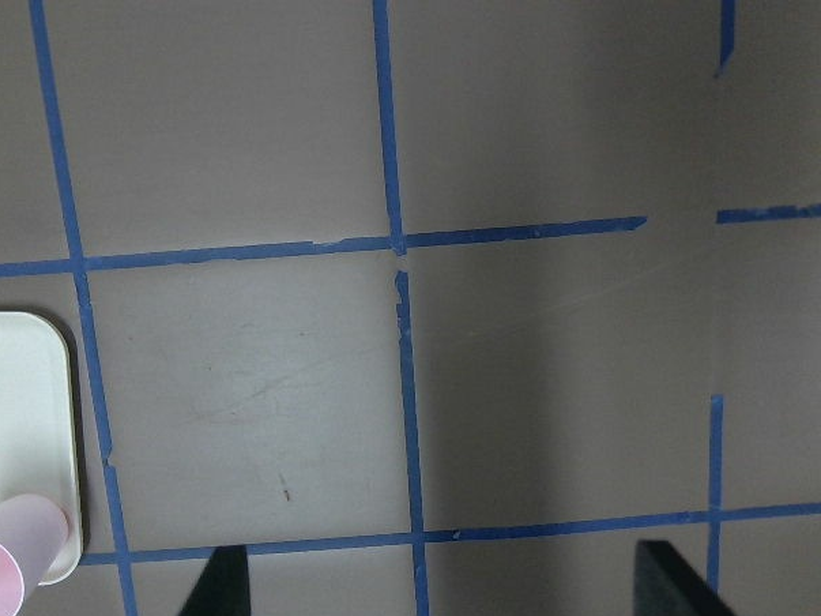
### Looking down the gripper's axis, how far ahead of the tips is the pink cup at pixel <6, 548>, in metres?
About 0.248 metres

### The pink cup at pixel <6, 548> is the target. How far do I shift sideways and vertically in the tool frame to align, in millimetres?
Left: 272 millimetres and down: 119 millimetres

